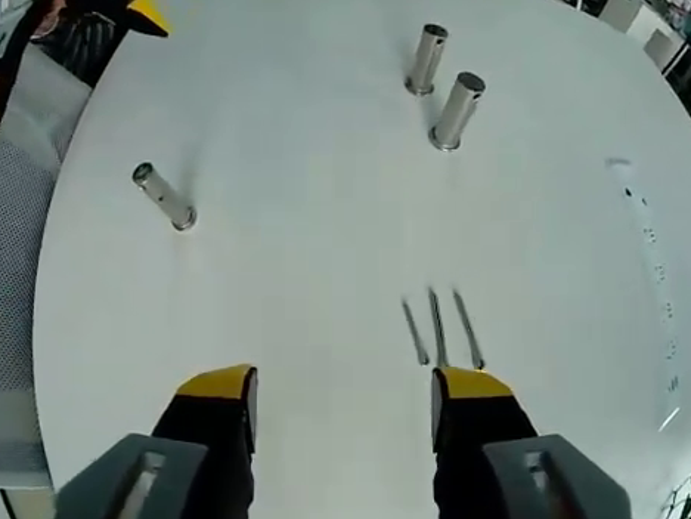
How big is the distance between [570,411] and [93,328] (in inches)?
13.78

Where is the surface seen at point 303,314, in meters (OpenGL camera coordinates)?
(-0.024, -0.032, -0.183)

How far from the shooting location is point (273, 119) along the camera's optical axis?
22.5 cm

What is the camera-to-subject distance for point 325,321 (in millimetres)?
182

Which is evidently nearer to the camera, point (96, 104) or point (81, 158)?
point (81, 158)

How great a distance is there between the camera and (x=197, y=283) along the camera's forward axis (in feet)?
0.605

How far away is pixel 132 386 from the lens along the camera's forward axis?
0.160 meters

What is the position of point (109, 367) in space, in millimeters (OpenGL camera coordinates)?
(-158, -78, -162)

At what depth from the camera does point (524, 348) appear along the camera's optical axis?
18.2 cm

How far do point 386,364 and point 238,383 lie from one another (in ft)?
0.351

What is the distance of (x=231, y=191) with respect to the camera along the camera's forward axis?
8.05 inches

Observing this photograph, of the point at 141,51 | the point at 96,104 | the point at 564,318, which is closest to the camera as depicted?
the point at 564,318

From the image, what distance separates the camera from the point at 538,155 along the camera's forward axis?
0.230 metres

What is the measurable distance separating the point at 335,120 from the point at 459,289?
15.3 cm

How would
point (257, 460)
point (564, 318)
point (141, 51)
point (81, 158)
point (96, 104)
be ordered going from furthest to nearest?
1. point (141, 51)
2. point (96, 104)
3. point (81, 158)
4. point (564, 318)
5. point (257, 460)

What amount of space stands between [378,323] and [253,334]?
0.244ft

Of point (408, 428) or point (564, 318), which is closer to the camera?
point (408, 428)

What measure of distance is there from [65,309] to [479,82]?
339 mm

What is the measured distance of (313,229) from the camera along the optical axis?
0.199m

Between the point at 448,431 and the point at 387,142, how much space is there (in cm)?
20.0

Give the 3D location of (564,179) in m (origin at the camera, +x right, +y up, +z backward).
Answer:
(0.197, 0.066, -0.225)

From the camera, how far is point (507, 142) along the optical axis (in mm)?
231

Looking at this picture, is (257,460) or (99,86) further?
(99,86)
